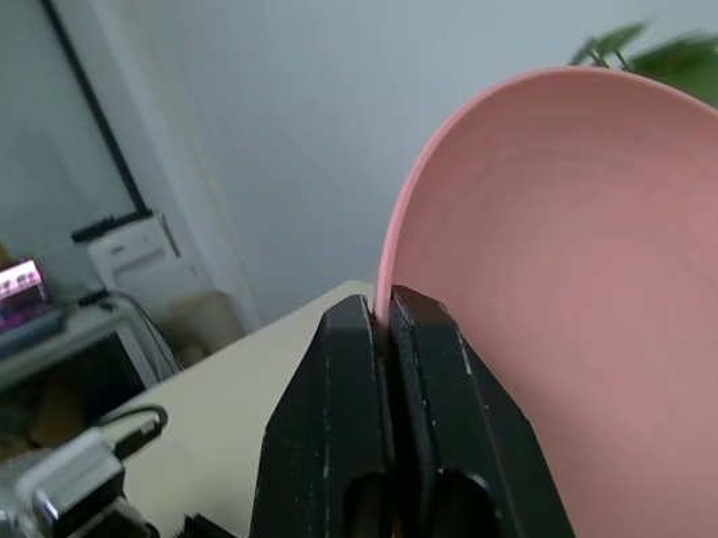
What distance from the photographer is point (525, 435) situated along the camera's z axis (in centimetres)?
6.5

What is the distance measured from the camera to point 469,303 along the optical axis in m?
0.125

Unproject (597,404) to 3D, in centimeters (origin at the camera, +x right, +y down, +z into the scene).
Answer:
(5.7, 3.2, 12.9)

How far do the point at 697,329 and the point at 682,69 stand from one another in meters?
0.476

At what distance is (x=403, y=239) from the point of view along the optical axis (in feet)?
0.342

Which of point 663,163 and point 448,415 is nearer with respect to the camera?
point 448,415

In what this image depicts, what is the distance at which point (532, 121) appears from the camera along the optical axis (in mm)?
138

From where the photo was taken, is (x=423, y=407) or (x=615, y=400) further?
(x=615, y=400)

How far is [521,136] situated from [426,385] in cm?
9.0

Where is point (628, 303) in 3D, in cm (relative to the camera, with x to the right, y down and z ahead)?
(7.2, 0.9, 14.6)

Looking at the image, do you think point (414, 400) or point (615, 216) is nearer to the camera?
point (414, 400)

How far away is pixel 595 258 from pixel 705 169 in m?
0.051

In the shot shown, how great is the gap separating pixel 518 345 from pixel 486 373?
0.062 meters

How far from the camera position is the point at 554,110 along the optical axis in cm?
14.1

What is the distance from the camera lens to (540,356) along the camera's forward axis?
129mm

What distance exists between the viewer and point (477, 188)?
0.130 meters

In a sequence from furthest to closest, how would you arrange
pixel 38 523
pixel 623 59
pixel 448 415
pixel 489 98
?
pixel 623 59
pixel 38 523
pixel 489 98
pixel 448 415

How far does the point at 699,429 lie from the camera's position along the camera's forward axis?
0.132m

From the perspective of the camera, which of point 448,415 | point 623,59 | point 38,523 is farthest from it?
point 623,59

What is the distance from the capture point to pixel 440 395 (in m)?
0.067

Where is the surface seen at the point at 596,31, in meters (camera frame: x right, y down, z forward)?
(0.278, -0.278, 0.637)

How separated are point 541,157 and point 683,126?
0.050 m

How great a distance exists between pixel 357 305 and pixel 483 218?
0.059 meters
